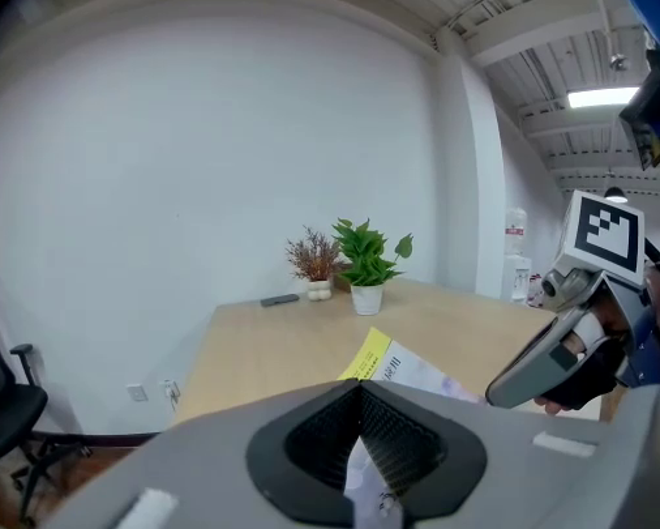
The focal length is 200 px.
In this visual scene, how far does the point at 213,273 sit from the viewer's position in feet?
2.63

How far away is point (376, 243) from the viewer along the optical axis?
542mm

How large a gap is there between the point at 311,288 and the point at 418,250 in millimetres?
825

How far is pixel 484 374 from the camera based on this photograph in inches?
9.68

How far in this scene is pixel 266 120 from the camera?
82.9 cm

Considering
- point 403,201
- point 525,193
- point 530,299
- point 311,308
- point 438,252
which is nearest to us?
point 311,308

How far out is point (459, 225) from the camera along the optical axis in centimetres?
125.2

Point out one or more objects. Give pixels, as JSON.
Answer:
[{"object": "book", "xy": [403, 370]}]

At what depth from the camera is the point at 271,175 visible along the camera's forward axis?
867 millimetres

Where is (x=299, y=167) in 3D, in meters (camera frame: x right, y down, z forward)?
(-0.153, -0.463, 0.911)

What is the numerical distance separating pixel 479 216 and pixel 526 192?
90.46 inches

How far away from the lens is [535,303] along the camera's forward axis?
192.7 centimetres

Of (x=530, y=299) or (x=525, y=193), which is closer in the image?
(x=530, y=299)

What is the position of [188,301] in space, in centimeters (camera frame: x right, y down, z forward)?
(-61.8, 14.4, 76.5)

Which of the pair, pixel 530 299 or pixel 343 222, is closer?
pixel 343 222

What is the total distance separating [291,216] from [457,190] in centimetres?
120.3

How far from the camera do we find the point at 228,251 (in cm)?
82.3

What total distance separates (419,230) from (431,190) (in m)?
0.33
